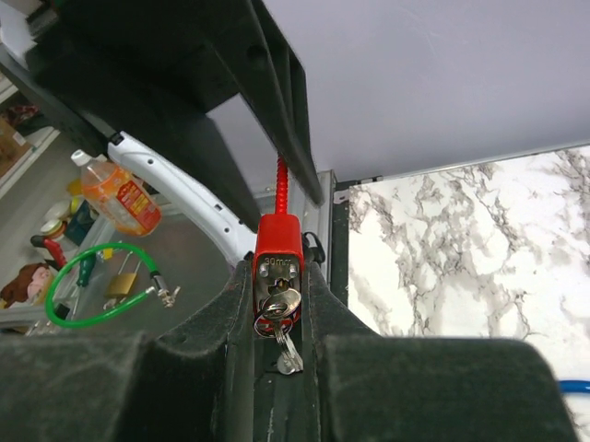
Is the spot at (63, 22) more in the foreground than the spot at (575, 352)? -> Yes
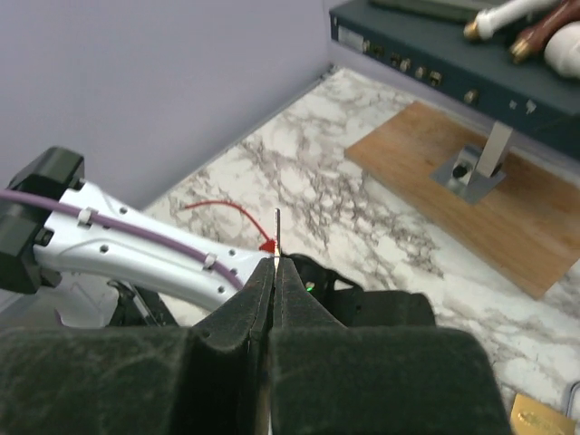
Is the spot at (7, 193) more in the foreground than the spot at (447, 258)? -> Yes
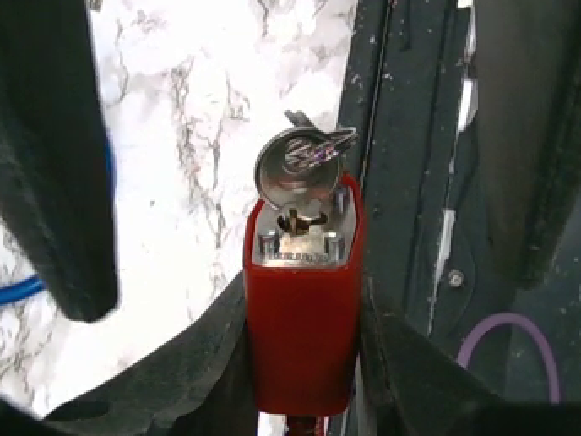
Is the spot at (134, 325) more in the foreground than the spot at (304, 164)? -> No
